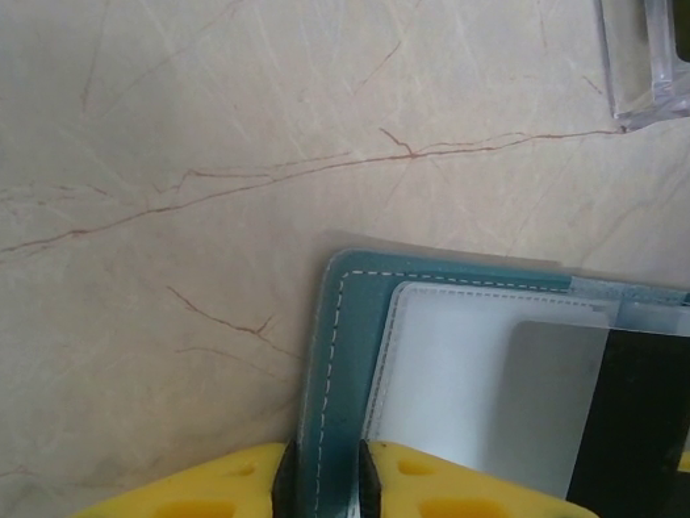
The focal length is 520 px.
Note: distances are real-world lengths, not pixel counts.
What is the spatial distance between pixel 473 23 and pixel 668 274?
3.42 inches

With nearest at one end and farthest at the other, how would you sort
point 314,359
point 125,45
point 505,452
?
point 125,45 < point 314,359 < point 505,452

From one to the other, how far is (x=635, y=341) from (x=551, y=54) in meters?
0.067

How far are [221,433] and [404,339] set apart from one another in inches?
1.41

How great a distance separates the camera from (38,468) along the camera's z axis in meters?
0.071

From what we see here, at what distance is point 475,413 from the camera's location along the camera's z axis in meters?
0.107

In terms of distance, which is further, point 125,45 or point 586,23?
point 586,23

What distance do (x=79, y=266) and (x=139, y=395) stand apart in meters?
0.022

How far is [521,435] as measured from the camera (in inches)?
4.52

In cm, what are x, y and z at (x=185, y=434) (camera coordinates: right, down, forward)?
(-2.6, 2.8, 8.1)

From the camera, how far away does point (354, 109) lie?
0.271ft

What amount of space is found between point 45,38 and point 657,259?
13.5 centimetres

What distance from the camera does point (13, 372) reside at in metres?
0.067

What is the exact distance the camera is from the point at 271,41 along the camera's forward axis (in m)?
0.074

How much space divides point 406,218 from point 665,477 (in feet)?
0.313

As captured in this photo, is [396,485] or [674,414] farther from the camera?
[674,414]

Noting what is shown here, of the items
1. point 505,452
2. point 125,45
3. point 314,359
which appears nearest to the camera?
point 125,45

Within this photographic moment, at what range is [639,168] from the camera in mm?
119

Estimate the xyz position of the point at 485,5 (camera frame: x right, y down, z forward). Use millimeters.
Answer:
(24, -43, 90)

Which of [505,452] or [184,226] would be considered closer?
[184,226]

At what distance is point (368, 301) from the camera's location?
3.53 inches

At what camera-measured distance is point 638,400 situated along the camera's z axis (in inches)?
4.79

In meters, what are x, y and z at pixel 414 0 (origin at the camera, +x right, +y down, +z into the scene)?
(0.011, -0.041, 0.083)
